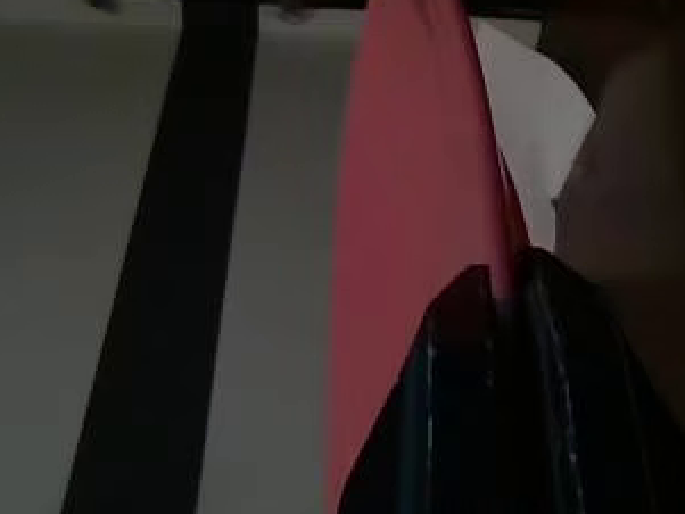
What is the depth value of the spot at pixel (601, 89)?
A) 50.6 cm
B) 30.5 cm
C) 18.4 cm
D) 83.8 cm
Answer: A
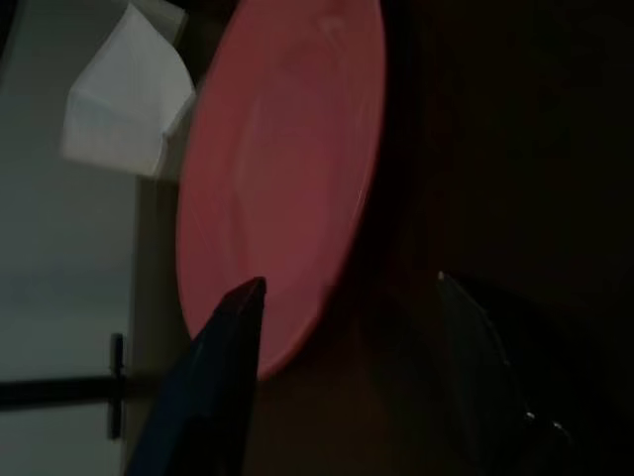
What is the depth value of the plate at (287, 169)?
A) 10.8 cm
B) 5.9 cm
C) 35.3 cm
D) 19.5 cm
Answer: D
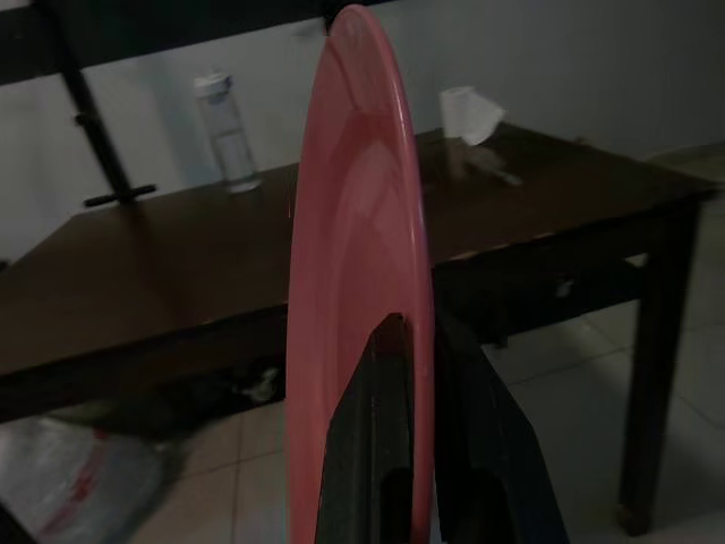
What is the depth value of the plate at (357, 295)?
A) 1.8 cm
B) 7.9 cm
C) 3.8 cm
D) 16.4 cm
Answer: D
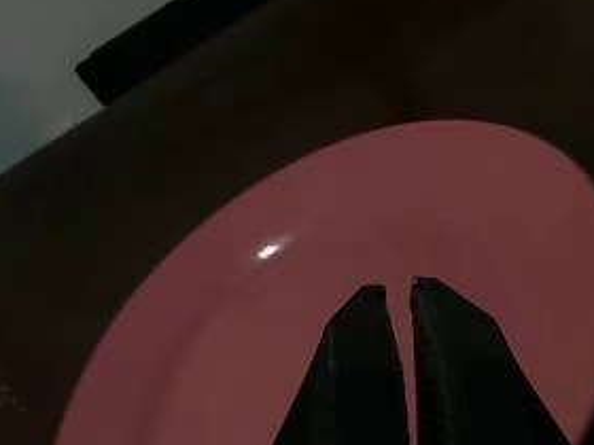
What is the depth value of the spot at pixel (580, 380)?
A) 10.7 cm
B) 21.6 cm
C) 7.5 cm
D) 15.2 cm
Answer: B
